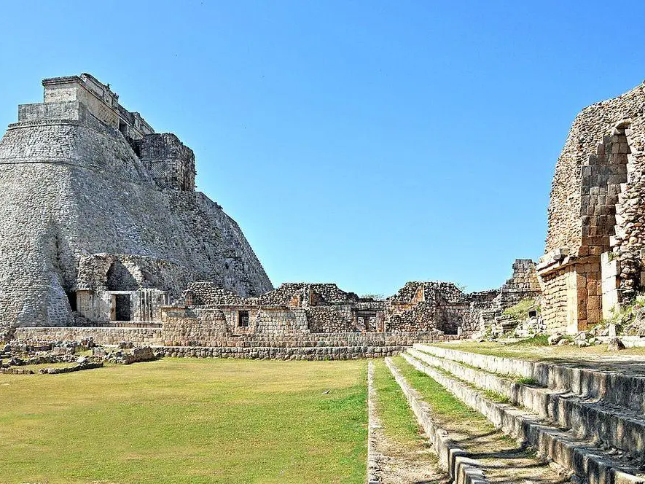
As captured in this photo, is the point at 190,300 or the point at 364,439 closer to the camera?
the point at 364,439

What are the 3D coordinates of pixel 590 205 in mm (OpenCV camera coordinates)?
(5467, -735, 13043)

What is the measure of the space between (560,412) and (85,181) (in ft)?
165

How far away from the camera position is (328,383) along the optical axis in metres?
13.9

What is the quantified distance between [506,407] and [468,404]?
129 centimetres

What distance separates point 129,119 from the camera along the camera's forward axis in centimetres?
6704

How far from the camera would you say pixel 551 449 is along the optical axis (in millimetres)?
3768

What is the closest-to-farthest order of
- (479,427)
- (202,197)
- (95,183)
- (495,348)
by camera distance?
(479,427) < (495,348) < (95,183) < (202,197)

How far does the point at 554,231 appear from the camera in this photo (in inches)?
673

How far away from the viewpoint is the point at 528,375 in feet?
19.1

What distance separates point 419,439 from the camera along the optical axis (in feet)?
18.6

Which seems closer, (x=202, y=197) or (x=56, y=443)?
(x=56, y=443)

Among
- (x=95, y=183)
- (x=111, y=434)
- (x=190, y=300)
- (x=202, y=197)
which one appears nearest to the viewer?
(x=111, y=434)

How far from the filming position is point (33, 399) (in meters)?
12.2

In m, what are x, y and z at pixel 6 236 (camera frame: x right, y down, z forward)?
(-20.91, -0.36, 42.61)

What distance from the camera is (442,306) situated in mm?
27224

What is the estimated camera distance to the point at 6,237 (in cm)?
4255

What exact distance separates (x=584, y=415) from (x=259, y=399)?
26.8ft

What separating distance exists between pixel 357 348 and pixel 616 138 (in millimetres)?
12120

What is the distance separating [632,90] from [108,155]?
48152 millimetres

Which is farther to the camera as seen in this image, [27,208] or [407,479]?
[27,208]

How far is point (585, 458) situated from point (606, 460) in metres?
0.11

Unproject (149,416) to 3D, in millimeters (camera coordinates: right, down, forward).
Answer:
(-2571, 2599, 9560)
